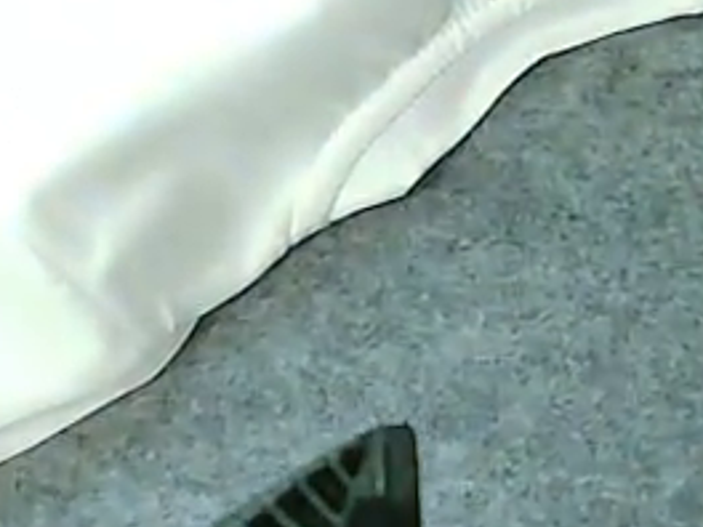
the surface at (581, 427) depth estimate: 28.8 centimeters
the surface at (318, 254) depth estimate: 32.6 centimeters
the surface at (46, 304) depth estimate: 30.3 centimeters
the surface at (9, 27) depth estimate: 30.6 centimeters
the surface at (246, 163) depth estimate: 31.1 centimeters
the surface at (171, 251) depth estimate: 31.2 centimeters
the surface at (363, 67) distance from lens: 30.9 centimeters
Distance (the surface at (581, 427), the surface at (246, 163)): 10.8 centimeters
